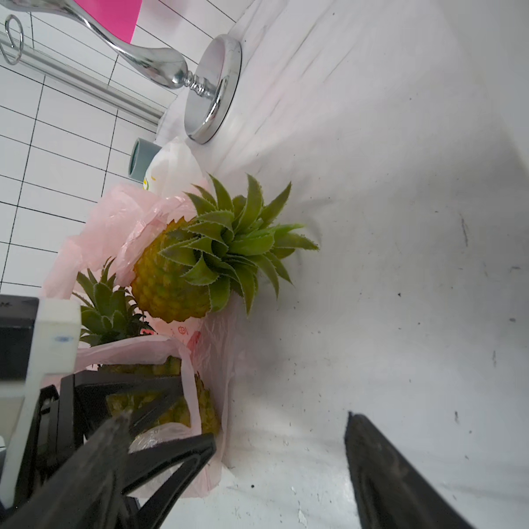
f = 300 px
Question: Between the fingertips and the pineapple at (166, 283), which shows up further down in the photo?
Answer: the fingertips

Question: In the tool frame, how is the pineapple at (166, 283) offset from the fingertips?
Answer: 6.4 centimetres to the left, then 4.6 centimetres down, then 16.8 centimetres forward

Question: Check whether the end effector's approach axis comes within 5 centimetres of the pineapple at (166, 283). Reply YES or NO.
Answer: NO

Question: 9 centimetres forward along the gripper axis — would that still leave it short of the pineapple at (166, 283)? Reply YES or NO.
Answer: YES

